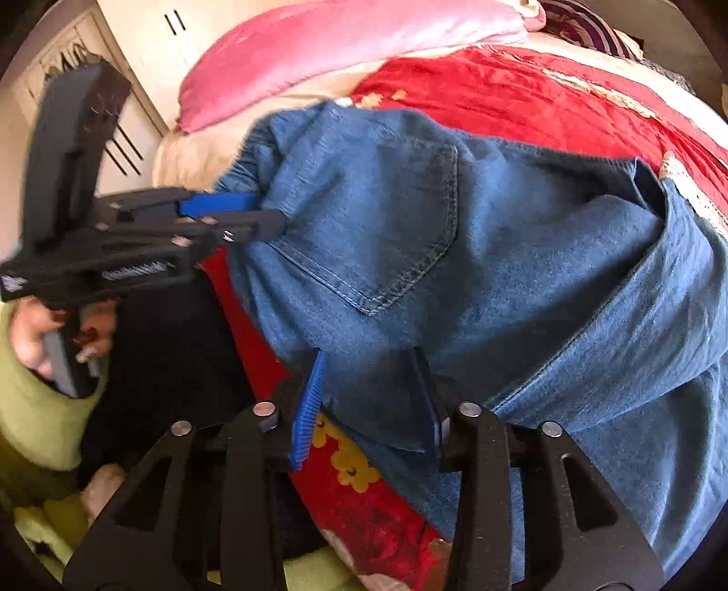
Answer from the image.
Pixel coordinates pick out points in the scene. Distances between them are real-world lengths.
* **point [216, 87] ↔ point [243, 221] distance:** 58.7 cm
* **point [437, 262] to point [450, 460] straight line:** 7.8 cm
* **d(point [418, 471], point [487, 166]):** 13.9 cm
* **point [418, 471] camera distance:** 8.6 cm
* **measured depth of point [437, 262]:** 11.5 cm
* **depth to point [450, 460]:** 6.2 cm
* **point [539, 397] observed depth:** 8.3 cm
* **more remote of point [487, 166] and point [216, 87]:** Point [216, 87]
